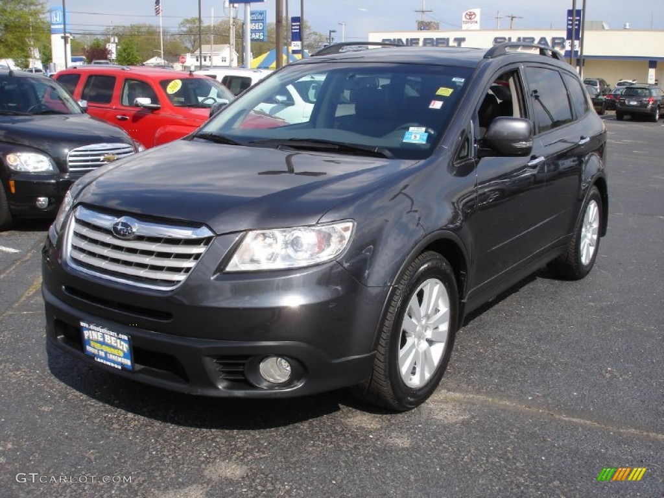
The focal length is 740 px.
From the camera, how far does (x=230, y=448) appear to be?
3.25 m

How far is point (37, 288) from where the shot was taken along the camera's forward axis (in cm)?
564

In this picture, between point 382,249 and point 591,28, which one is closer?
point 382,249

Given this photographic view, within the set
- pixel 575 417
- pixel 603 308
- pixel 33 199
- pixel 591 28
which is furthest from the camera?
pixel 591 28

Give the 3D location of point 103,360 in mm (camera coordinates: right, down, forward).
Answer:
(-1029, 501, 3326)

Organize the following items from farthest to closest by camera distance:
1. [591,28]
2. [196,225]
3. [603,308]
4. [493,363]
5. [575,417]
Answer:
[591,28], [603,308], [493,363], [575,417], [196,225]

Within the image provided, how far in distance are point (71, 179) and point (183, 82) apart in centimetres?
454

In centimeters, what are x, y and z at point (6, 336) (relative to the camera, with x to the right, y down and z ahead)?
(-201, 54, 457)

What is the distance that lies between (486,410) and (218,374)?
142cm

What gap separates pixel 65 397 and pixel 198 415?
0.72 m

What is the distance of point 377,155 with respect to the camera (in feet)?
12.8

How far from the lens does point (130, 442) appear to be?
10.7 ft

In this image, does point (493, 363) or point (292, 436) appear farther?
point (493, 363)

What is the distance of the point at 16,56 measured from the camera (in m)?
52.1

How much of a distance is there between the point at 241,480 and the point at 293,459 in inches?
10.7

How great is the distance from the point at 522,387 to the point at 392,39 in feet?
225

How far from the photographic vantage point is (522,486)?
9.92ft

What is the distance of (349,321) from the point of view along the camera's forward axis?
10.3 ft

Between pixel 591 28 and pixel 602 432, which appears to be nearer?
pixel 602 432

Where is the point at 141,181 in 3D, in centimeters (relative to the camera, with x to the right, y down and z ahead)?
(-90, -32, 350)

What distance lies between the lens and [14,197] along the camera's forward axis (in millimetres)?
7484

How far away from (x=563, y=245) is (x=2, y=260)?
4791 mm

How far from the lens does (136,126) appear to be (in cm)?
1120
